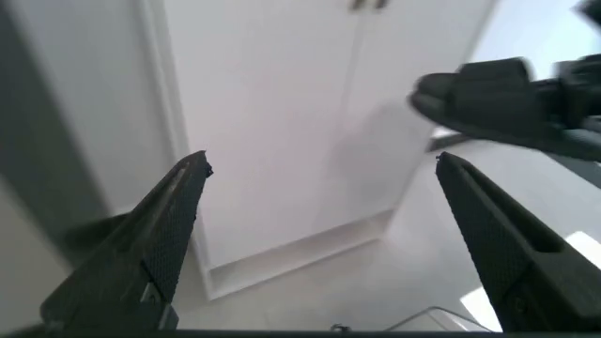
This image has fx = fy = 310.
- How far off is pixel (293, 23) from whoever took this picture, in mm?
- 318 mm
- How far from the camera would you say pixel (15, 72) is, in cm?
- 41.7 cm
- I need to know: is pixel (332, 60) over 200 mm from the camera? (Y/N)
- Y
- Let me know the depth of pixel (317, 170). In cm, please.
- 50.4 cm
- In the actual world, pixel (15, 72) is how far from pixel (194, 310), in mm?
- 519 mm
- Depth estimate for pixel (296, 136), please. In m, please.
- 0.432 m
